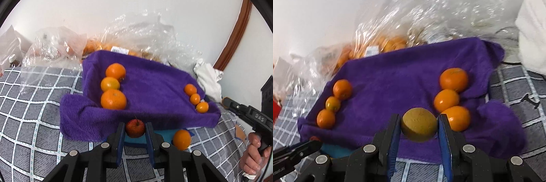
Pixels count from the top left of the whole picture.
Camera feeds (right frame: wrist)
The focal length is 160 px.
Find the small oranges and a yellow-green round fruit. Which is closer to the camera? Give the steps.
Small oranges: at (332, 104), depth ≈ 28.6 cm
Yellow-green round fruit: at (419, 126), depth ≈ 10.5 cm
Depths: 10.5 < 28.6
Answer: yellow-green round fruit
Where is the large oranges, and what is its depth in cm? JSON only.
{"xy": [457, 117], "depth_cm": 17.5}
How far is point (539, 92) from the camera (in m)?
0.180
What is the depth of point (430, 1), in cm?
36.1
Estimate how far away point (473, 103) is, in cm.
20.6
